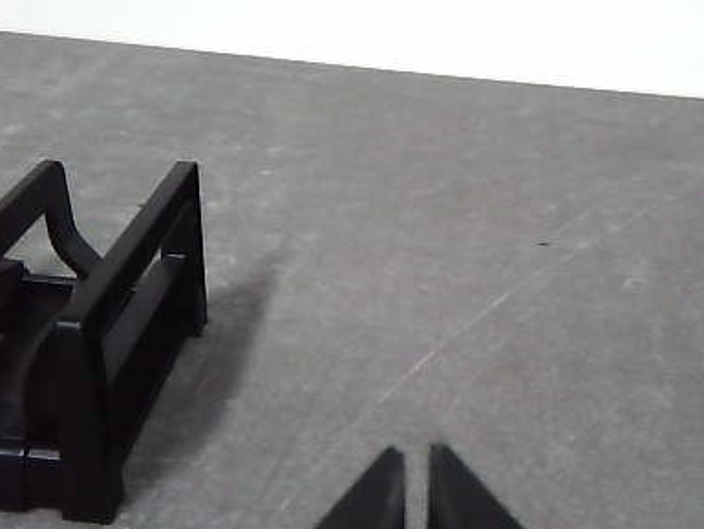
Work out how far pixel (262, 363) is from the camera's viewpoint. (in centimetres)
The depth is 35.3 cm.
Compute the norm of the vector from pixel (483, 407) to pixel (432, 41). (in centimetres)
My estimate is 43.7 cm.
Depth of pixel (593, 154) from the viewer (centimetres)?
Around 57.3 cm.
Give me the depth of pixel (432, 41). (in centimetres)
About 69.4 cm from the camera.
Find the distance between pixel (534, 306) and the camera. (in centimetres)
Looks like 40.0 cm.
